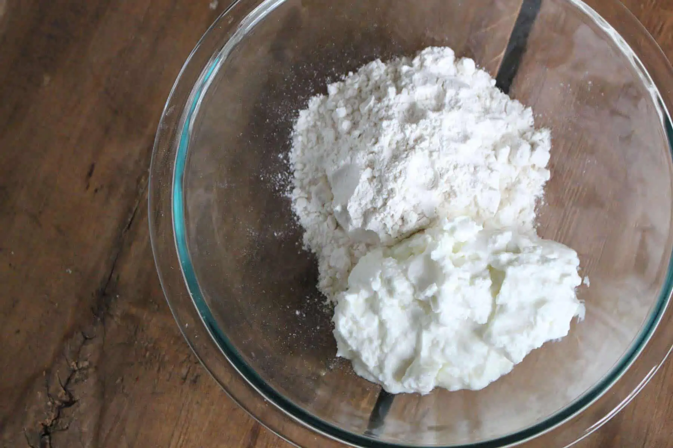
Question: Quick question, how long is the white yogurt dollop? Use a full sentence.
Answer: The physical length of the white yogurt dollop comes to roughly 10.7 cm.

